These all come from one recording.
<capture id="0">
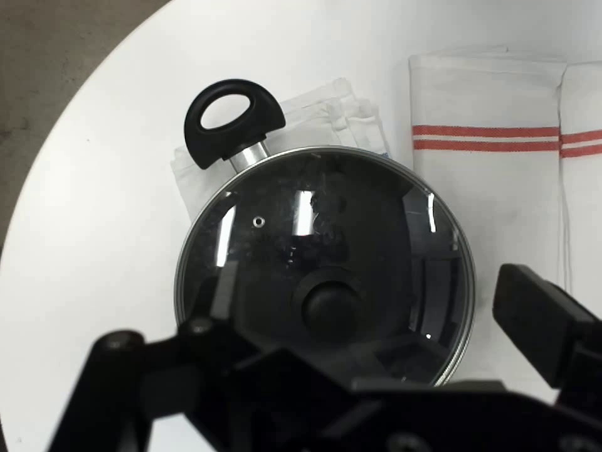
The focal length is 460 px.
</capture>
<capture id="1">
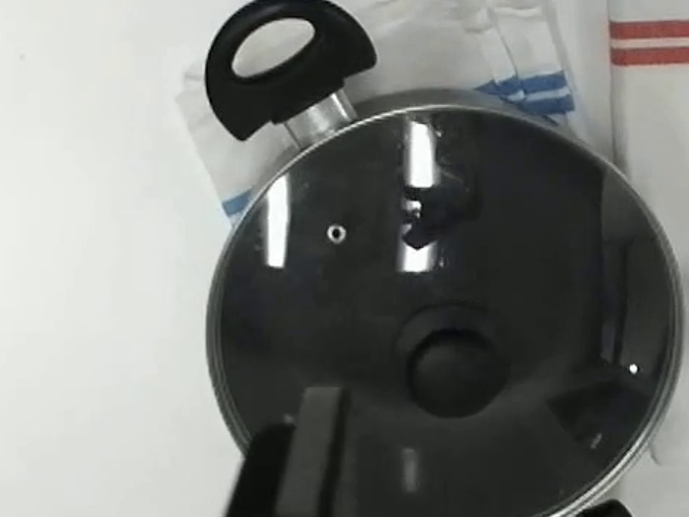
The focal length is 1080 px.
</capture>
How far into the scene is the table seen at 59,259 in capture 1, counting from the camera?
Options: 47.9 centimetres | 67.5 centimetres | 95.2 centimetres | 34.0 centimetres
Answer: 67.5 centimetres
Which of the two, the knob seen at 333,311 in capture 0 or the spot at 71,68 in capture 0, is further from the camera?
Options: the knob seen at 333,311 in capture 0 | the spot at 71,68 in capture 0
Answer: the spot at 71,68 in capture 0
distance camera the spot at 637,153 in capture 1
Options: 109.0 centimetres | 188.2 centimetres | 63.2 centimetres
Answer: 63.2 centimetres
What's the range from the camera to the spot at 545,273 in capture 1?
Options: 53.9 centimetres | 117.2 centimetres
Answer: 53.9 centimetres
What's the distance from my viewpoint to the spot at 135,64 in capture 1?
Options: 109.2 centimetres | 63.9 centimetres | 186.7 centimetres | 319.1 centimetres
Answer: 63.9 centimetres
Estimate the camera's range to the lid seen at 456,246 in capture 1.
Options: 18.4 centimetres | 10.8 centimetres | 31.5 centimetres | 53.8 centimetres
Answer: 53.8 centimetres
